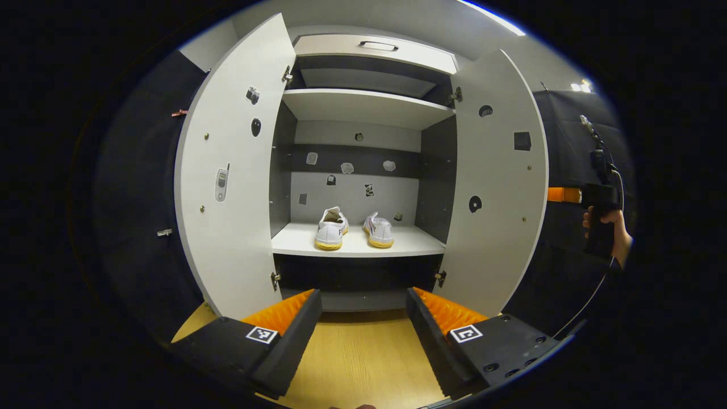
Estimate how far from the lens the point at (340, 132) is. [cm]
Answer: Estimated at 65.8 cm.
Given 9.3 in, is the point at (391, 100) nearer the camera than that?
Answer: no
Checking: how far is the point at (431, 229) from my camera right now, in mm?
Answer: 576 mm from the camera.
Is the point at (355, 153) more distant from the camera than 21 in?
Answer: yes
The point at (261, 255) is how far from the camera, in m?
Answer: About 0.338 m from the camera.
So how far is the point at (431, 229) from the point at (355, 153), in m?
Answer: I get 0.428 m.
